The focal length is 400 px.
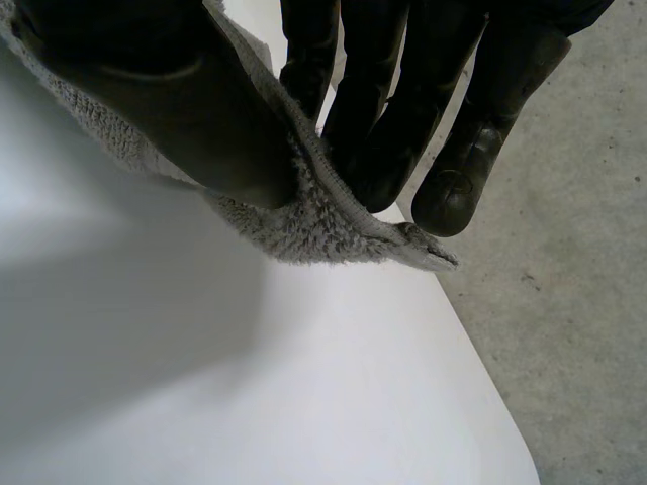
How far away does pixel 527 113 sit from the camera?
496mm

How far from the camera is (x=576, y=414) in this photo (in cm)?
50.3

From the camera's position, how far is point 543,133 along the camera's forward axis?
1.607ft

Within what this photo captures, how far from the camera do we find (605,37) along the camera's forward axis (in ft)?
1.484

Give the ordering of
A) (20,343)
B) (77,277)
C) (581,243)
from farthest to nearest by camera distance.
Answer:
(581,243)
(77,277)
(20,343)

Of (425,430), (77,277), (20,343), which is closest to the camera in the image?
(20,343)

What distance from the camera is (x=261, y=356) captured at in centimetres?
20.0

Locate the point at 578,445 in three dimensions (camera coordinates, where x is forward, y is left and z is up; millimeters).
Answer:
(506, -332, -265)

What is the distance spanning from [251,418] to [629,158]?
1.657 ft

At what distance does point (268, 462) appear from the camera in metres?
0.172

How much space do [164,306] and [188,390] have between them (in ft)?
0.118

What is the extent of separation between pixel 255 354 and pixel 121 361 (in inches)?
2.71

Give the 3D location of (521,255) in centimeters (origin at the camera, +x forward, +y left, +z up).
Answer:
(51.5, -26.2, -2.1)

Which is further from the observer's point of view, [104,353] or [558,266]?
[558,266]

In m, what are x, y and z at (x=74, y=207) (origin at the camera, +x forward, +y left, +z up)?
(0.156, 0.097, 0.013)

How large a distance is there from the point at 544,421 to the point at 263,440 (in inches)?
19.57

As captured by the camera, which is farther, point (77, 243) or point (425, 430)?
point (425, 430)

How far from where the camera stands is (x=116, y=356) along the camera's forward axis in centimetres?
14.2

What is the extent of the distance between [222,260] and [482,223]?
422 millimetres

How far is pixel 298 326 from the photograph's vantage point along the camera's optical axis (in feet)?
0.779

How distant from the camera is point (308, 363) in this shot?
8.94 inches

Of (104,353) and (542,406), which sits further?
(542,406)

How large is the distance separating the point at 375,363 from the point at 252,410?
0.439ft
